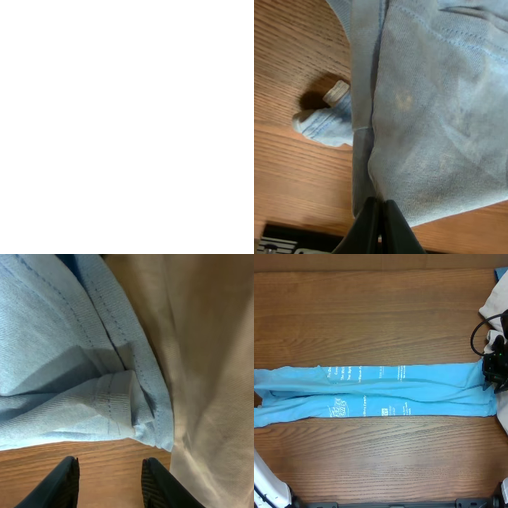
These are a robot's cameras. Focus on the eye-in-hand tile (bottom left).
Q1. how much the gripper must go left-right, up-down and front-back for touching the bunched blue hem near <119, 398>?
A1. 0.4 centimetres right / 2.1 centimetres up / 2.1 centimetres forward

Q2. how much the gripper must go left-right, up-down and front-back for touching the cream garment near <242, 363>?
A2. 4.4 centimetres right / 4.5 centimetres up / 0.2 centimetres forward

